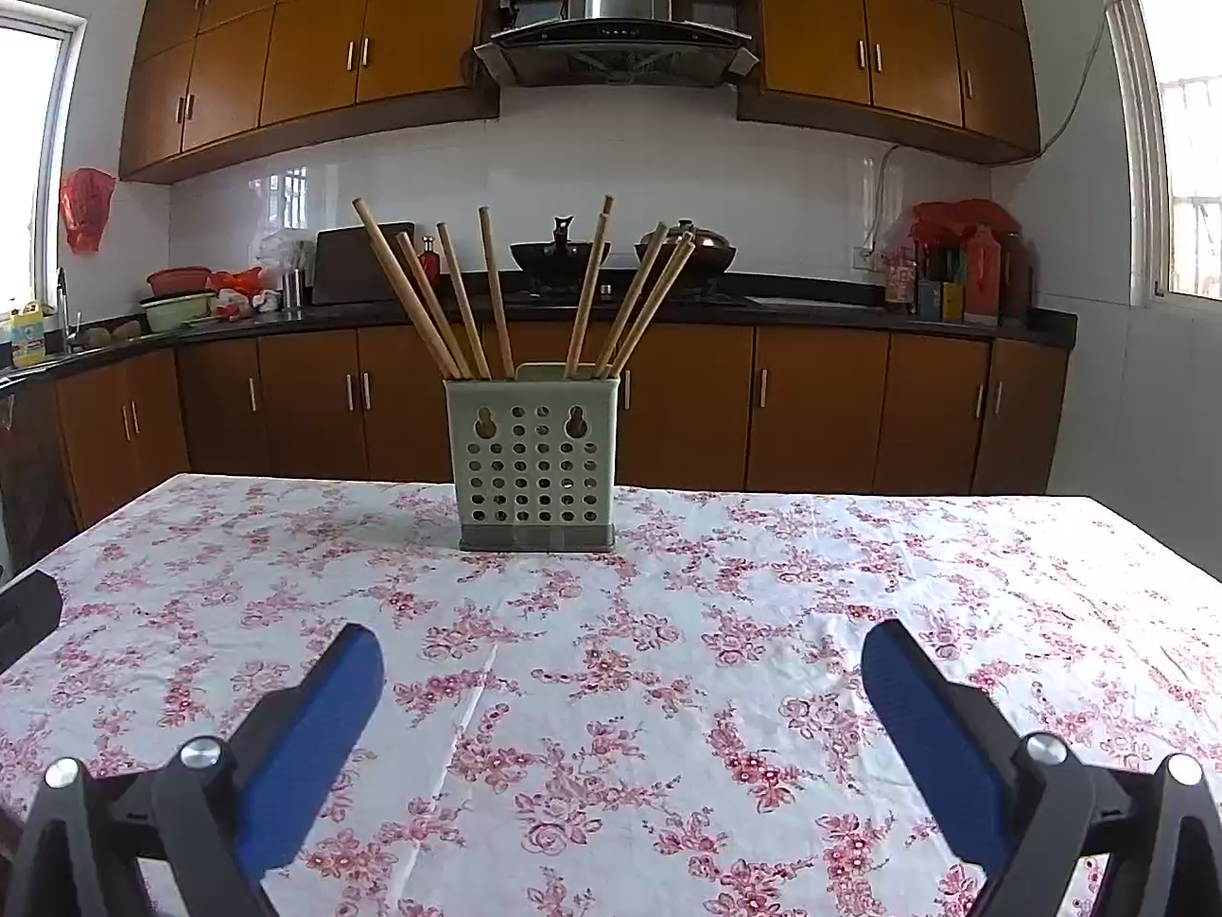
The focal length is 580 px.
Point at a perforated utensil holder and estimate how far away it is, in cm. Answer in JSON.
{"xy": [533, 443], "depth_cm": 43.8}
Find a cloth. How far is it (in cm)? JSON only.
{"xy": [623, 814], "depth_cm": 22.5}
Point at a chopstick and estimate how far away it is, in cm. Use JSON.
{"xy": [581, 314], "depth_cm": 39.5}
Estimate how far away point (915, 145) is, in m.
1.805
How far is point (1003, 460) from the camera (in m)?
1.655
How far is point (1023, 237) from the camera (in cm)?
173.0
